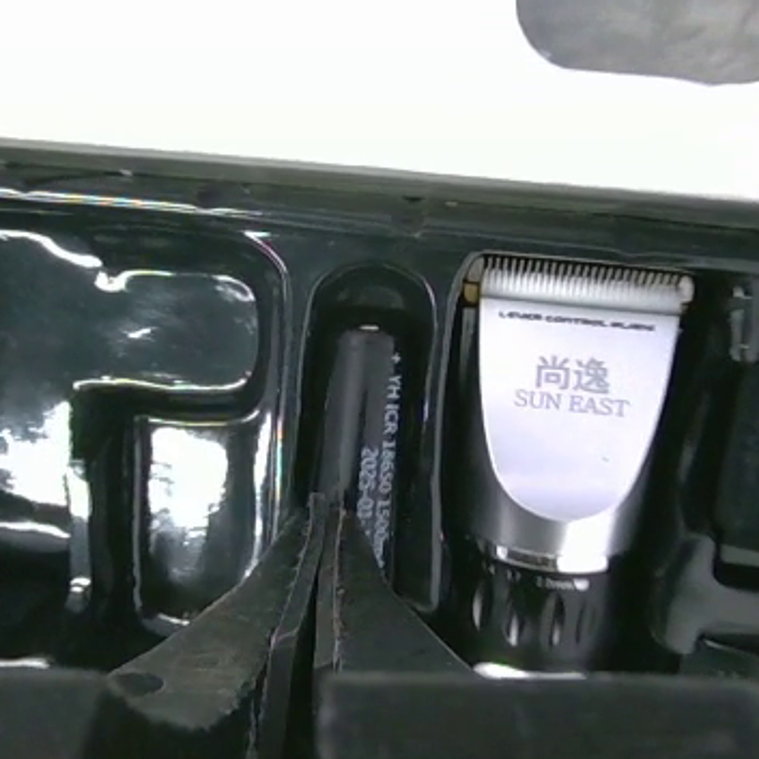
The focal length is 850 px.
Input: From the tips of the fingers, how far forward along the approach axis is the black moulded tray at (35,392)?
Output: Around 56 mm forward.
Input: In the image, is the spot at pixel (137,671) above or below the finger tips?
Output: The spot at pixel (137,671) appears below the finger tips in the image.
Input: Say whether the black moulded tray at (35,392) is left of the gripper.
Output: yep
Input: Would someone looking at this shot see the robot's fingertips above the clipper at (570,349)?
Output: Nope.
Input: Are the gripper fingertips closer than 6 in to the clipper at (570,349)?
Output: yep
